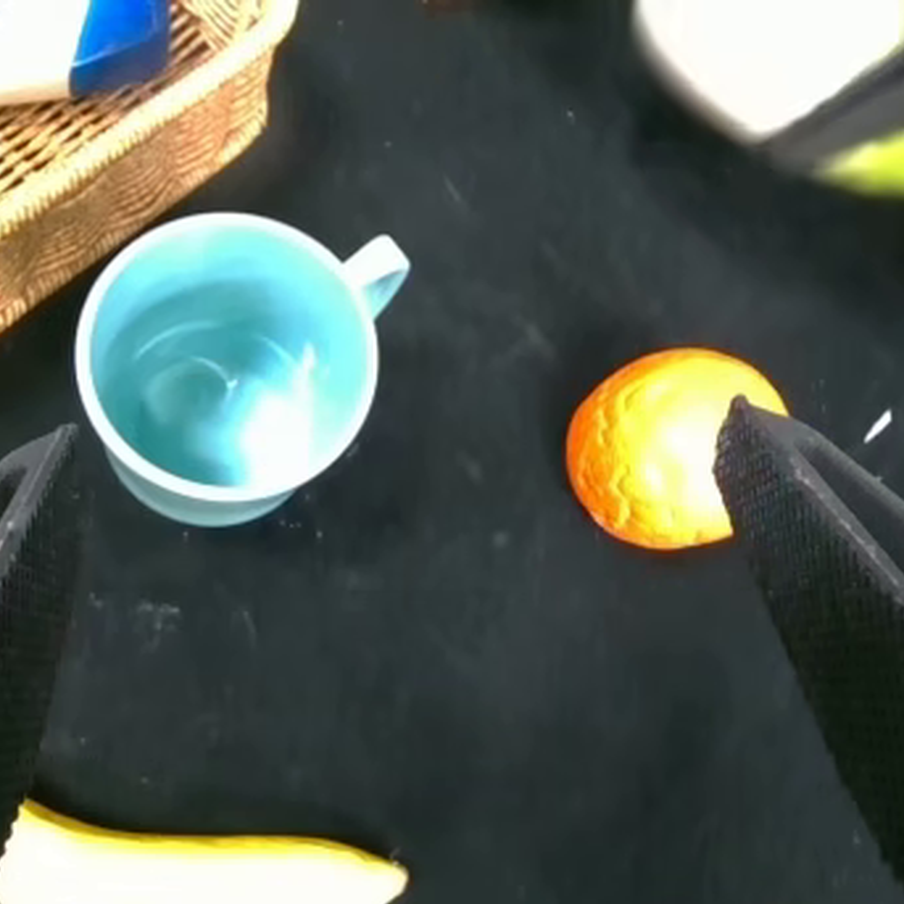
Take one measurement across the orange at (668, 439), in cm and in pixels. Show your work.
Physical size ≈ 7.2 cm
Edges: (622, 539), (710, 350)
Size in pixels = √((710 − 622)² + (539 − 350)²) = 208 px
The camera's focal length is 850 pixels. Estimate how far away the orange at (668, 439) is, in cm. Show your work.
Distance = focal length × physical size ÷ size in pixels = 850 × 7.2 ÷ 208 = 29.4 cm
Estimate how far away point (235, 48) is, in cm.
27.2
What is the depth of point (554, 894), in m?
0.30
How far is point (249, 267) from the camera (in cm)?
25.0
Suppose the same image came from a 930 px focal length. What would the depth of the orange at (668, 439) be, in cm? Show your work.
Distance = focal length × physical size ÷ size in pixels = 930 × 7.2 ÷ 208 = 32.2 cm
